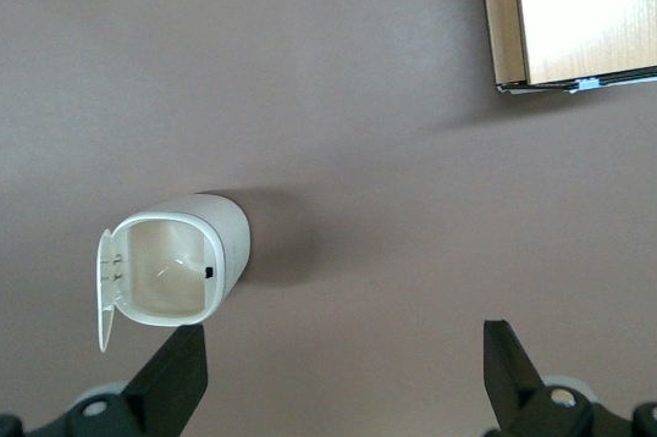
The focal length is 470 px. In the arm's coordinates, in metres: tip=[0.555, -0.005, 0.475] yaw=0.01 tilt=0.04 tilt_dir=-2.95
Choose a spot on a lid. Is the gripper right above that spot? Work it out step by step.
Lid: at (104, 291)
Spot straight below the gripper: (388, 147)
Offset right in the image ≈ -0.284 m
Offset up in the image ≈ -0.119 m
Image right, in the arm's axes = (cos(yaw), sin(yaw)) = (cos(0.01), sin(0.01)) = (1.000, 0.010)
Image up, in the arm's axes = (-sin(yaw), cos(yaw)) = (-0.010, 1.000)
Move = offset right × image right + offset up × image up = -0.284 × (1.000, 0.010) + (-0.119) × (-0.010, 1.000) = (-0.283, -0.122) m
Goal = tip + move = (0.555, -0.005) + (-0.283, -0.122) = (0.272, -0.127) m
Length of the move = √((-0.283)² + (-0.122)²) = 0.308 m
Lined up (within 0.02 m)? 0.308 ≥ 0.02, so no
